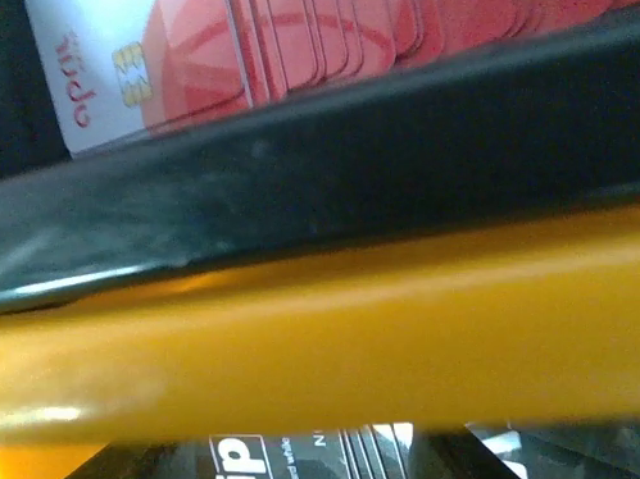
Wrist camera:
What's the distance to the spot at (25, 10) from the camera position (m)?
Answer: 0.12 meters
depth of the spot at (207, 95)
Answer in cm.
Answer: 11 centimeters
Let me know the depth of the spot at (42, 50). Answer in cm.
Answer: 12 centimeters
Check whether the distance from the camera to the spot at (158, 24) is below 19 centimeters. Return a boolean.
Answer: True
